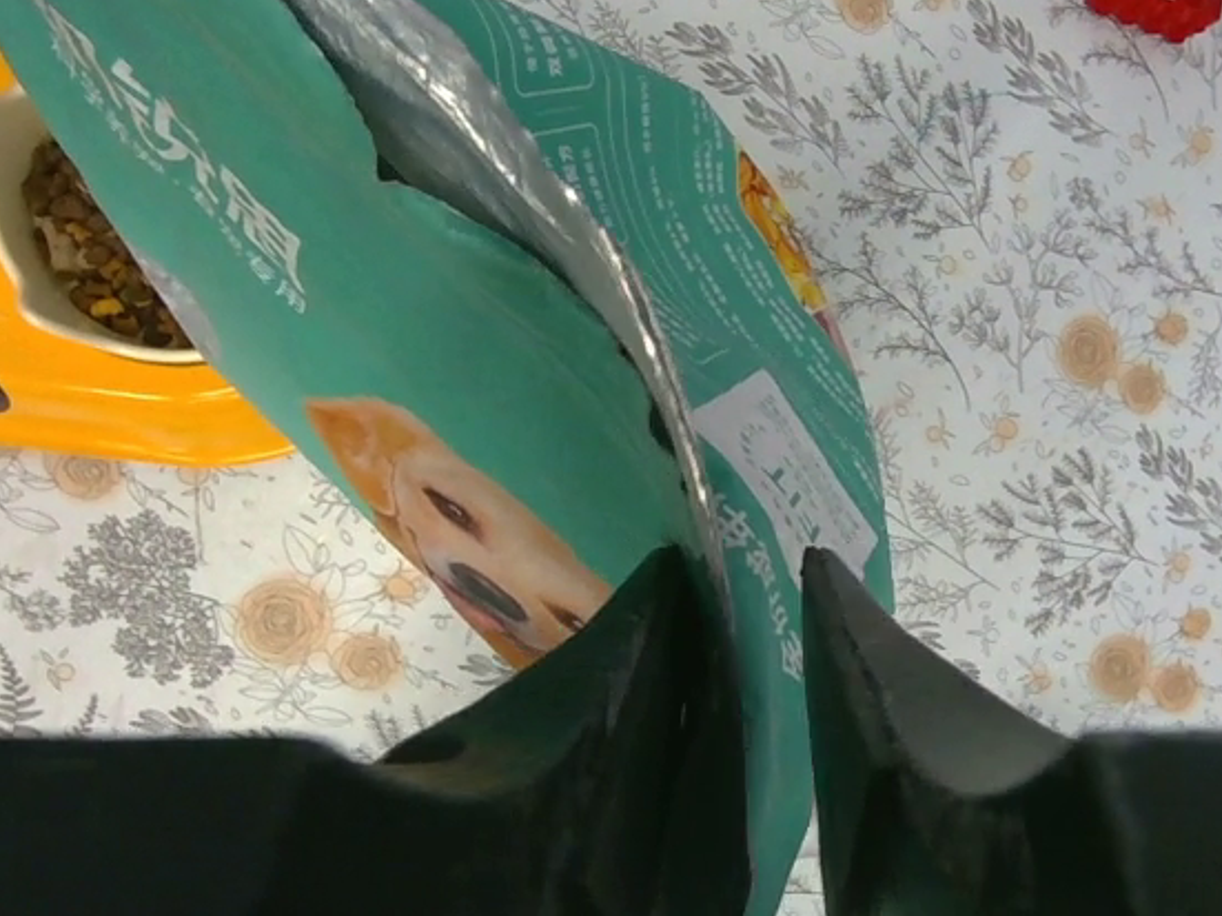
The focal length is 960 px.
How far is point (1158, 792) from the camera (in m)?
0.035
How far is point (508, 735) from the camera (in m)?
0.076
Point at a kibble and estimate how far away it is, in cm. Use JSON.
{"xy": [92, 260], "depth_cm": 37.3}
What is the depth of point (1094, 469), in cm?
53.8
